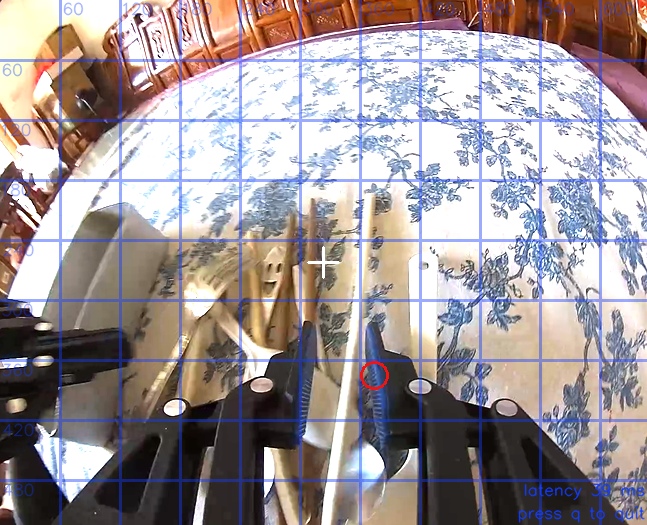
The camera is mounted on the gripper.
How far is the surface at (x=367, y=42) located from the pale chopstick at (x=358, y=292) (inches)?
18.3
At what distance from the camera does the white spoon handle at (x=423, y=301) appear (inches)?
5.1
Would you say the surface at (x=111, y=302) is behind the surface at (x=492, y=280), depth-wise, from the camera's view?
Yes
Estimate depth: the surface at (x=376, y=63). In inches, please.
12.6
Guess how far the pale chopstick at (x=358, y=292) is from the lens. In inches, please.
5.9
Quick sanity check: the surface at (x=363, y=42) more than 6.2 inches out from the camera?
Yes
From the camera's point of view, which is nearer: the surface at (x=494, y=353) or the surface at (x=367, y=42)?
surface at (x=494, y=353)
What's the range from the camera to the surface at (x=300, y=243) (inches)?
7.3
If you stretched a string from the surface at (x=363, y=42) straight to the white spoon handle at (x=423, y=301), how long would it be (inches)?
18.9
